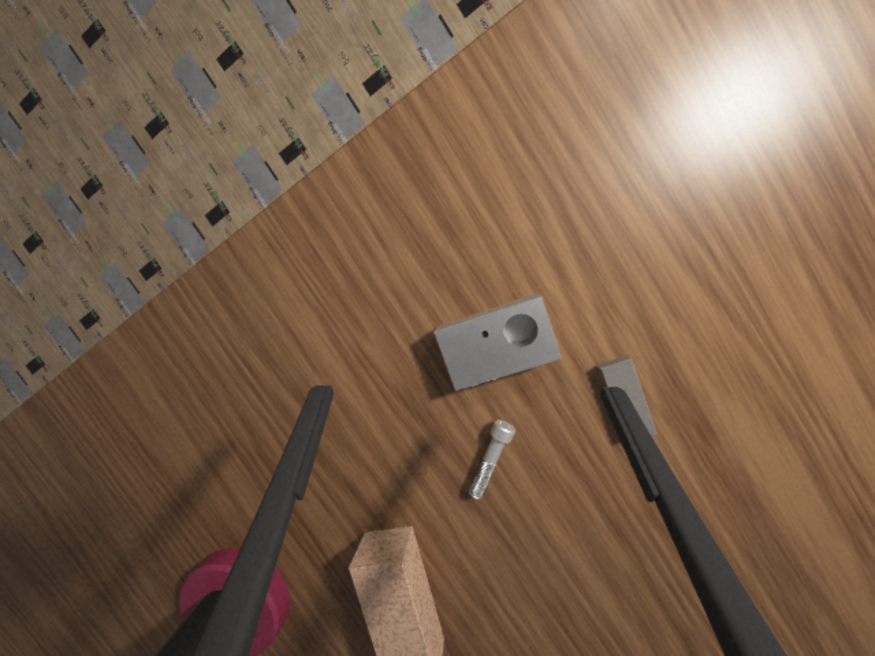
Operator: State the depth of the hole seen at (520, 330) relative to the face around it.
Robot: ~17 mm
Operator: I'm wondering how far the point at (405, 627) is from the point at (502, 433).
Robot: ~156 mm
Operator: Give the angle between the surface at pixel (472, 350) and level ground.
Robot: ~0°
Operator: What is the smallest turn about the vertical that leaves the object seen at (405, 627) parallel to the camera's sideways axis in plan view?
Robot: ~76°
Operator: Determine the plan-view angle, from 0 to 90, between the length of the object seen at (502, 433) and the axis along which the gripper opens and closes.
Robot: ~70°
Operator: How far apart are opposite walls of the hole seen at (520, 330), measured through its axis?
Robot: ~21 mm
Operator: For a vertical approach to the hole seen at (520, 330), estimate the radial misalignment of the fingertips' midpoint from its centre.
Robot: ~31 mm
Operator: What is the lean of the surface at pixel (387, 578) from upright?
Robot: ~90°
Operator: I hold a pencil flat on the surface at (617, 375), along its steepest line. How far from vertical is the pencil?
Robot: ~90°
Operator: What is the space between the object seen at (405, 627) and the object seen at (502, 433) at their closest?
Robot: ~58 mm
